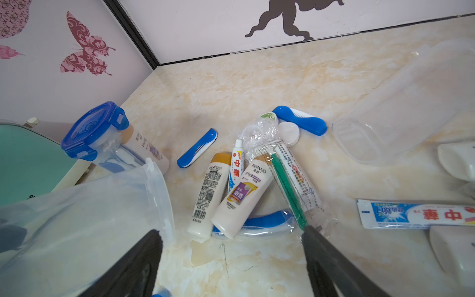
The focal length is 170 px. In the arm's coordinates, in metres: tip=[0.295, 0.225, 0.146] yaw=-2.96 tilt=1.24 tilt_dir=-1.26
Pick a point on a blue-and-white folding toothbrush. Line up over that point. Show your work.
Blue-and-white folding toothbrush: pixel (195, 152)
Spot straight below the gripper: (274, 273)
Offset right in the image ~ -0.123 m
Offset up in the image ~ 0.185 m
Image right, in the arm's axes = (cos(yaw), sin(yaw)) = (cos(-2.96), sin(-2.96)) = (-0.984, -0.181)
Image up, in the arm's axes = (-sin(yaw), cos(yaw)) = (0.181, -0.984)
Move = offset right * image right + offset up * image up = -0.123 * (-0.984, -0.181) + 0.185 * (0.181, -0.984) = (0.155, -0.160) m
Goal = tip + move = (0.295, 0.225) + (0.155, -0.160) = (0.450, 0.065) m
Distance to move = sqrt(0.155**2 + (-0.160)**2) = 0.223 m
Lined up before moving (within 0.02 m)? 0.223 >= 0.02, so no
